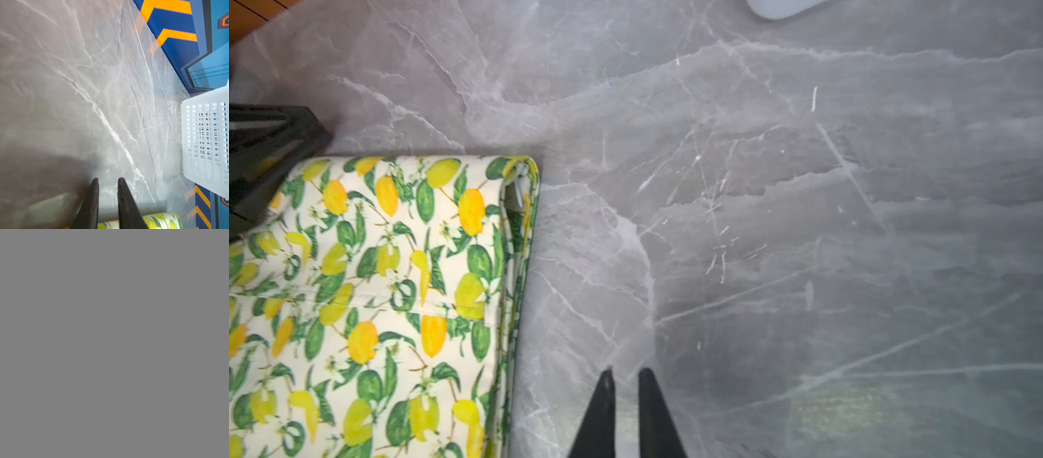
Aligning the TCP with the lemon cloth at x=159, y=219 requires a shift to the right.
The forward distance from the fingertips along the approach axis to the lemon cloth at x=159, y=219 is 27mm.
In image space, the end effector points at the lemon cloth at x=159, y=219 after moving down.
